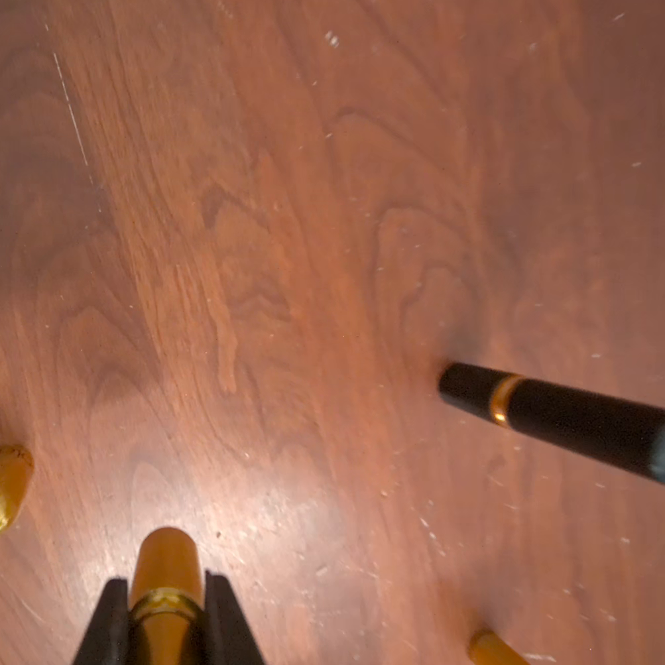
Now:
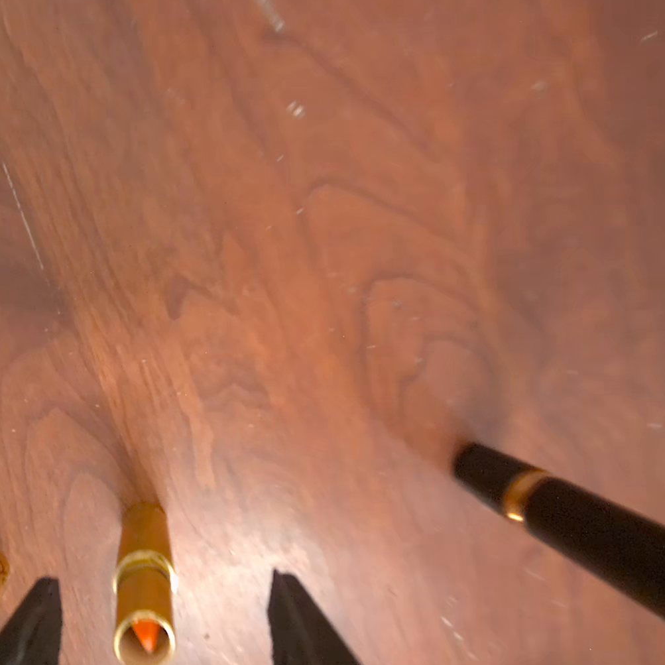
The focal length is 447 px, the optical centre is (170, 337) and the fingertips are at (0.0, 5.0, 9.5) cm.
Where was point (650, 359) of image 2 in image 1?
[597, 299]
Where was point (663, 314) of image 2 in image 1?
[610, 261]
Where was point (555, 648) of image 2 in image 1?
[507, 546]
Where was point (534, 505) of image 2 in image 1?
[515, 403]
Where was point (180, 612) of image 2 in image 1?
[195, 511]
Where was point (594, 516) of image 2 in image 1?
[570, 402]
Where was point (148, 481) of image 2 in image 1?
[174, 383]
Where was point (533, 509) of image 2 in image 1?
[514, 406]
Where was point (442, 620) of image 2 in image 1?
[421, 521]
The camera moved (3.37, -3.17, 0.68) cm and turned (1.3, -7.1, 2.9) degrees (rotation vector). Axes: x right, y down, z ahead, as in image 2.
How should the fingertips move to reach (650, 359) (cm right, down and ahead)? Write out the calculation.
Same point in image 1: (597, 299)
Lens distortion: small
Without the rotation = (597, 299) rotated by (-1.3, 7.1, -2.9) degrees = (714, 278)
Parallax in y = 278 - 359 = -81 px
Pixels from centre = 278 - 337 = -59 px
Depth = (focal length * move down - pixels from centre * move ahead) / parallax = (447 * (-3.17) - (-59) * 0.68) / (-81) = (-1416.99 - (-40.12)) / (-81) = -1376.87 / (-81) = 17.0 cm
Right of the camera = (x - centre x) * depth / focal length = (650 - 170) * 17.0 / 447 = 18.3 cm
Down from the camera = (y - centre y) * depth / focal length = (359 - 337) * 17.0 / 447 = 0.8 cm
From the fingertips = (right, down, depth) - fingertips = (18.3, 0.8, 17.0) - (0.0, 5.0, 9.5) = (18.3, -4.2, 7.5) cm
If I closed now, would that point be between the fingertips? no
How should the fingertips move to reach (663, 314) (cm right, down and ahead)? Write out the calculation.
Same point in image 1: (610, 261)
Lens distortion: small
Without the rotation = (610, 261) rotated by (-1.3, 7.1, -2.9) degrees = (727, 234)
Parallax in y = 234 - 314 = -80 px
Pixels from centre = 234 - 337 = -103 px
Depth = (focal length * move down - pixels from centre * move ahead) / parallax = (447 * (-3.17) - (-103) * 0.68) / (-80) = (-1416.99 - (-70.04)) / (-80) = -1346.95 / (-80) = 16.8 cm
Right of the camera = (x - centre x) * depth / focal length = (663 - 170) * 16.8 / 447 = 18.5 cm
Down from the camera = (y - centre y) * depth / focal length = (314 - 337) * 16.8 / 447 = -0.9 cm
From the fingertips = (right, down, depth) - fingertips = (18.5, -0.9, 16.8) - (0.0, 5.0, 9.5) = (18.5, -5.9, 7.3) cm
If I closed now, would that point be between the fingertips? no
